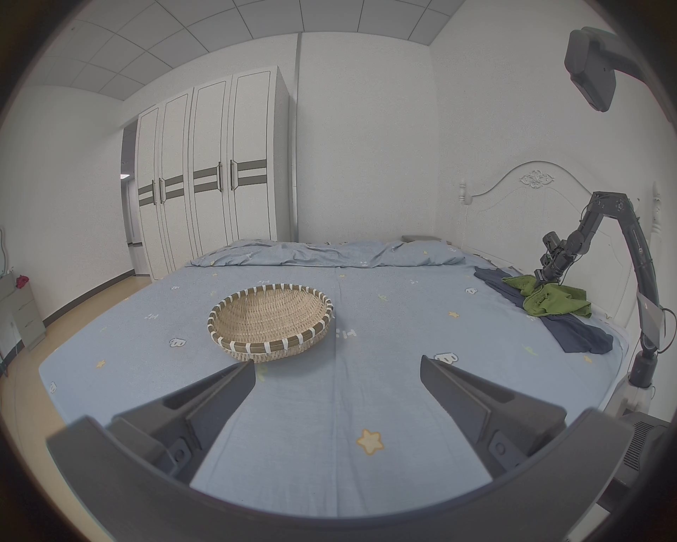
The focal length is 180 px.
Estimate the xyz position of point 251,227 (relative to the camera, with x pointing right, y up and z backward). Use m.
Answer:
(-0.701, 0.348, -1.365)

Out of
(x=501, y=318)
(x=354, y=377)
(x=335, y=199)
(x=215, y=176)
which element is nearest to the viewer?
(x=354, y=377)

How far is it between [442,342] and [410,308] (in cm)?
16.2

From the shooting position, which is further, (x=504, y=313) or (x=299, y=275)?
(x=299, y=275)

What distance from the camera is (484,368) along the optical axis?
11.17 inches

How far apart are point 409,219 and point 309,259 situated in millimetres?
1426

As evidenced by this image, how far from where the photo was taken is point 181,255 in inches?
55.04

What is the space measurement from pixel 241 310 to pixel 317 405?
32.2 centimetres

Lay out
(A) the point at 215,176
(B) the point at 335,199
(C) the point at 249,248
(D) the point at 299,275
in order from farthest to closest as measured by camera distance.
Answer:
(B) the point at 335,199, (A) the point at 215,176, (C) the point at 249,248, (D) the point at 299,275

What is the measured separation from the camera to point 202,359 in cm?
30.4

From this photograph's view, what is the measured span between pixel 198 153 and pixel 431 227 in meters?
2.403

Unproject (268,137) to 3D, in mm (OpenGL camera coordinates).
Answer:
(-529, 1007, -1140)

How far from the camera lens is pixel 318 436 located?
0.196 m

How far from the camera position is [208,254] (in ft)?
3.421

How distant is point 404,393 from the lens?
0.263m

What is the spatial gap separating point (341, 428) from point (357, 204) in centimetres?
186.6

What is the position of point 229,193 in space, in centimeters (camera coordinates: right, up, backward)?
(-86.5, 61.4, -125.3)

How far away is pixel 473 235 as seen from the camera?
3.985 ft

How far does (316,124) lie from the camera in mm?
1540

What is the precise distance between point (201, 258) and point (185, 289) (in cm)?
44.7

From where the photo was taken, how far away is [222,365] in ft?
0.992

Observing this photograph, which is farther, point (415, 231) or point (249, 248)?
point (415, 231)

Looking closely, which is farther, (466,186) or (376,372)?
(466,186)
